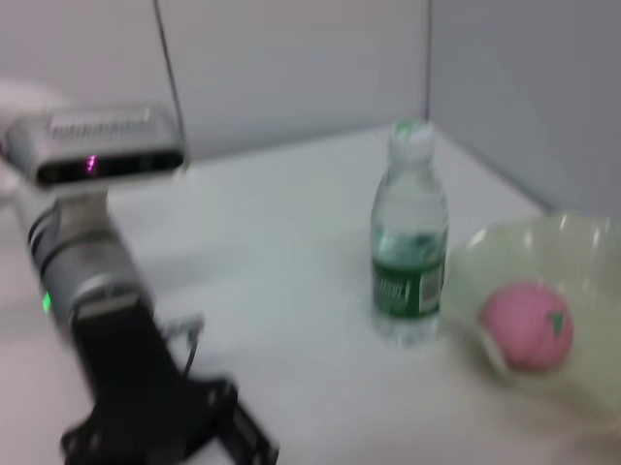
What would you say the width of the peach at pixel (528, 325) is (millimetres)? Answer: 61 millimeters
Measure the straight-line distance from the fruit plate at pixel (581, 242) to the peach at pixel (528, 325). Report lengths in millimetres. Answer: 138 millimeters
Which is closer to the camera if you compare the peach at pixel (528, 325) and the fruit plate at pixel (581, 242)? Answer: The peach
